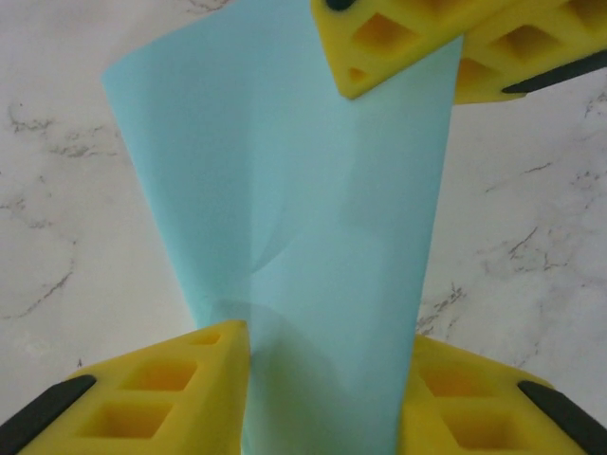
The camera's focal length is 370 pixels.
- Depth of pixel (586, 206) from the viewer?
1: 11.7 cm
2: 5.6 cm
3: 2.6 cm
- 1
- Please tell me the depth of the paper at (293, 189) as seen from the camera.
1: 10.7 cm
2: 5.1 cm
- 1
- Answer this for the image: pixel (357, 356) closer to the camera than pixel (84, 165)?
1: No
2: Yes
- 2
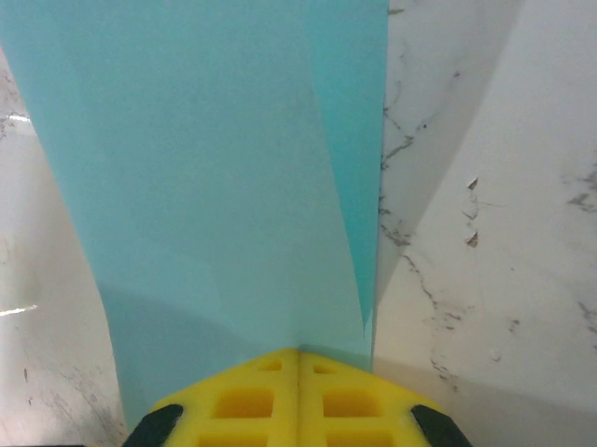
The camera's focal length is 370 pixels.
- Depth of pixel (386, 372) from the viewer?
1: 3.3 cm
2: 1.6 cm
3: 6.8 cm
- 3
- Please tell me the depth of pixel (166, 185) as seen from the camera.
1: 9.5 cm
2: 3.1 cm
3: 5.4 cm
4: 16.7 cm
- 1
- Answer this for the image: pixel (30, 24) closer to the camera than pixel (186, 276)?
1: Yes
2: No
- 2
